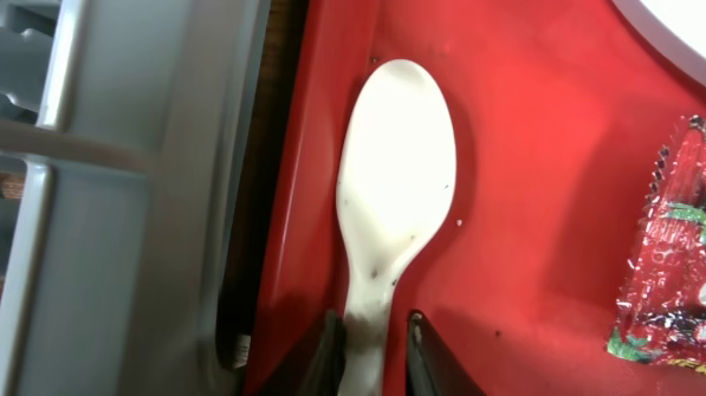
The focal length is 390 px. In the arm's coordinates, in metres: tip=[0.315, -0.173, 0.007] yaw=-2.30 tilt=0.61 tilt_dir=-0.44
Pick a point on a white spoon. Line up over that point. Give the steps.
White spoon: at (395, 183)
Going straight down, the gripper lands at: (371, 330)
Error right in the picture ≈ 0.006 m
Error up in the picture ≈ 0.037 m
Picture right, in the arm's axes = (cos(yaw), sin(yaw)) = (cos(-2.30), sin(-2.30)) = (-0.666, -0.746)
Picture up, in the arm's axes = (-sin(yaw), cos(yaw)) = (0.746, -0.666)
Move = error right × picture right + error up × picture up = 0.006 × (-0.666, -0.746) + 0.037 × (0.746, -0.666) = (0.024, -0.029) m
New position = tip + move = (0.315, -0.173) + (0.024, -0.029) = (0.339, -0.202) m
Distance to move = √(0.024² + (-0.029)²) = 0.038 m
Lined up already (within 0.02 m)? 0.038 ≥ 0.02, so no
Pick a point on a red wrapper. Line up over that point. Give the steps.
Red wrapper: at (688, 259)
Going straight down, the gripper lands at: (371, 330)
Error right in the picture ≈ 0.070 m
Error up in the picture ≈ 0.018 m
Picture right, in the arm's axes = (cos(yaw), sin(yaw)) = (cos(-2.30), sin(-2.30)) = (-0.666, -0.746)
Picture up, in the arm's axes = (-sin(yaw), cos(yaw)) = (0.746, -0.666)
Move = error right × picture right + error up × picture up = 0.070 × (-0.666, -0.746) + 0.018 × (0.746, -0.666) = (-0.033, -0.064) m
New position = tip + move = (0.315, -0.173) + (-0.033, -0.064) = (0.282, -0.237) m
Distance to move = √((-0.033)² + (-0.064)²) = 0.072 m
Lined up already (within 0.02 m)? 0.072 ≥ 0.02, so no
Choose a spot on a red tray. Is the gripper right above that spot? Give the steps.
Red tray: at (529, 158)
Going straight down, the gripper lands at: (371, 330)
Error right in the picture ≈ 0.040 m
Error up in the picture ≈ 0.044 m
Picture right, in the arm's axes = (cos(yaw), sin(yaw)) = (cos(-2.30), sin(-2.30)) = (-0.666, -0.746)
Picture up, in the arm's axes = (-sin(yaw), cos(yaw)) = (0.746, -0.666)
Move = error right × picture right + error up × picture up = 0.040 × (-0.666, -0.746) + 0.044 × (0.746, -0.666) = (0.006, -0.059) m
New position = tip + move = (0.315, -0.173) + (0.006, -0.059) = (0.321, -0.232) m
Distance to move = √(0.006² + (-0.059)²) = 0.059 m
Lined up (within 0.02 m)? 0.059 ≥ 0.02, so no
